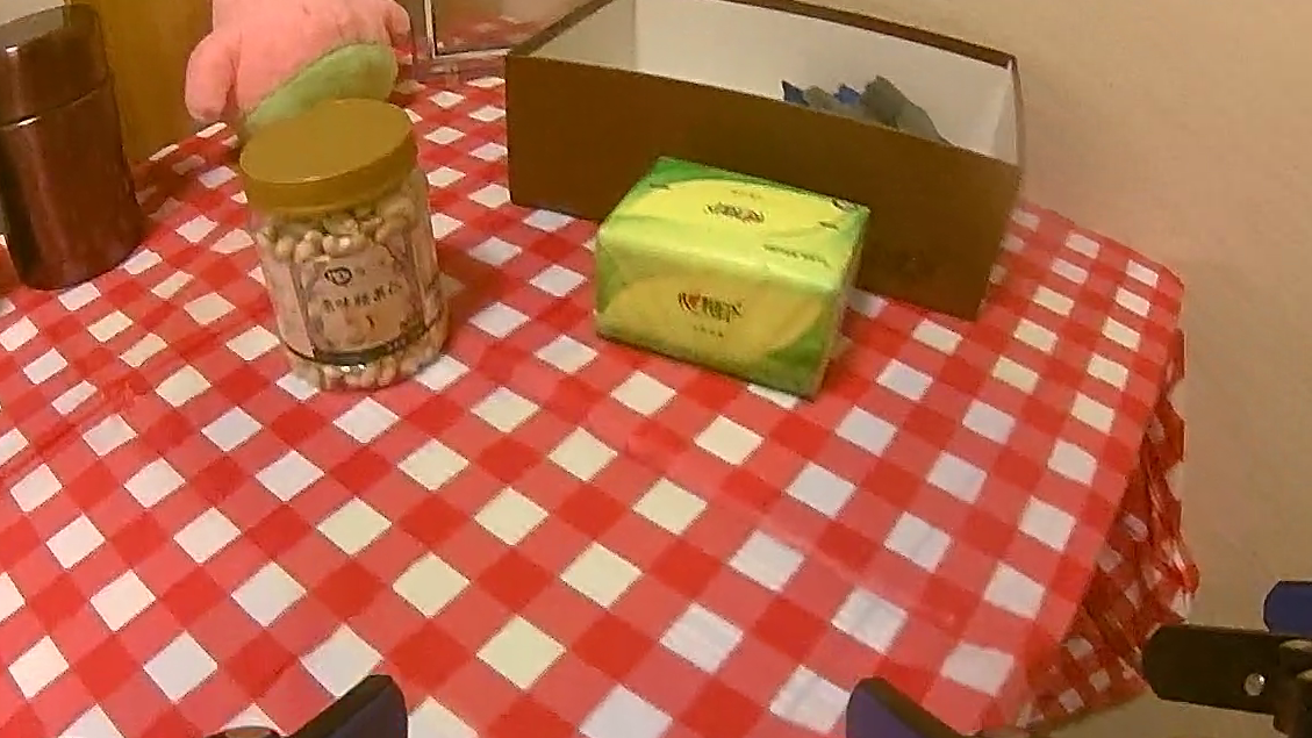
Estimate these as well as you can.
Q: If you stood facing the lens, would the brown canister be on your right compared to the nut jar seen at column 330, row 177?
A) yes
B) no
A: A
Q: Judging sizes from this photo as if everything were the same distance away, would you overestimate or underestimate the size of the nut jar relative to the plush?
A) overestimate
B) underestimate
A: A
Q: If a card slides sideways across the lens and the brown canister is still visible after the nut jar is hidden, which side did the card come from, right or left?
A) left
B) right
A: B
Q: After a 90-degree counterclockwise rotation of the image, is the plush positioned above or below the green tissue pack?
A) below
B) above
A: A
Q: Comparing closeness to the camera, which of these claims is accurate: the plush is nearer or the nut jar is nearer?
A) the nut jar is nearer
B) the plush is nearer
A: A
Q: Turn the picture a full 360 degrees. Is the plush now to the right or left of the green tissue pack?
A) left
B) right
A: A
